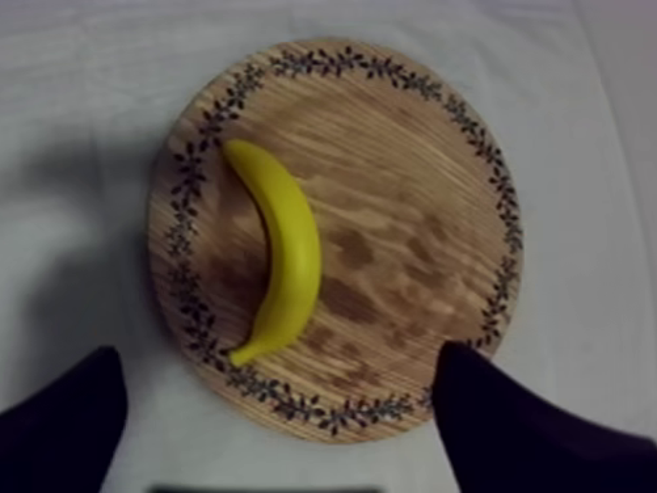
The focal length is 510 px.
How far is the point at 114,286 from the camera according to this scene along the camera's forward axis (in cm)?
30.5

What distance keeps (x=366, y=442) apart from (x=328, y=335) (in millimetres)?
90

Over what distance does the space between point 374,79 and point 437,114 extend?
61mm

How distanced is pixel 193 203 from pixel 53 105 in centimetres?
12.0

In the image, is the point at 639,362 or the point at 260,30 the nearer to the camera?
the point at 260,30

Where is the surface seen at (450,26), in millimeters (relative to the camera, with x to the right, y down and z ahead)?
(112, -198, 422)

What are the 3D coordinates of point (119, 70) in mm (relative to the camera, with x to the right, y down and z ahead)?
(-142, -122, 315)

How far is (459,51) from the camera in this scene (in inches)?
16.68

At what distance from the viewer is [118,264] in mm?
307

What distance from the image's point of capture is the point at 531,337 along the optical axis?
1.417 feet

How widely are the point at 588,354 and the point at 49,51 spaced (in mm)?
543

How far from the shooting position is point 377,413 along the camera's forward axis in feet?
1.173

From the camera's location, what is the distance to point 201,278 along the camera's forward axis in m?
0.322

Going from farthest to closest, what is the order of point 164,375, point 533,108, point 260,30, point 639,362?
1. point 639,362
2. point 533,108
3. point 260,30
4. point 164,375

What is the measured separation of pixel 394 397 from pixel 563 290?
20.8 centimetres

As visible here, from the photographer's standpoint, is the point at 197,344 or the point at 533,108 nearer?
the point at 197,344

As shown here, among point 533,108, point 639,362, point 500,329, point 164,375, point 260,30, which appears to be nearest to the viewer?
point 164,375

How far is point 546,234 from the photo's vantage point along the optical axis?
44.6cm

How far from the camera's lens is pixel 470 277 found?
0.403m

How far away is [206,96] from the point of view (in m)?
0.331

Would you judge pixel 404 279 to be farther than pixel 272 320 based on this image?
Yes

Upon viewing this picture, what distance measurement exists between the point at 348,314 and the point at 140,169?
0.576 ft

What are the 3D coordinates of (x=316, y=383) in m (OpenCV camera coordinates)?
(-0.008, 0.095, 0.346)
